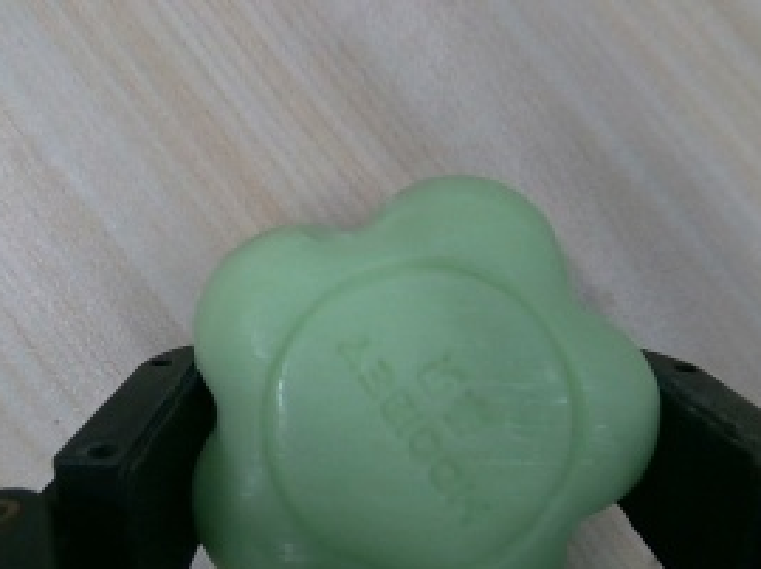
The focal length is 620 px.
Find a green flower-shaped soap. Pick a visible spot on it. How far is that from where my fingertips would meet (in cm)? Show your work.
Where the fingertips would meet: at (399, 373), depth ~ 11.2 cm
Green flower-shaped soap: at (438, 401), depth ~ 7.0 cm
Forward = object depth - fingertip depth = 7.0 - 11.2 = -4.2 cm
Right of the fingertips ~ 0.1 cm
Down from the fingertips ~ 0.1 cm
Straight-line distance = sqrt(forward**2 + right**2 + down**2) = sqrt((-4.2)**2 + 0.1**2 + 0.1**2) = 4.2 cm
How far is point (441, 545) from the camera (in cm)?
7.1
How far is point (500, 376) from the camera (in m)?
0.071
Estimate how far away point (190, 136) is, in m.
0.111
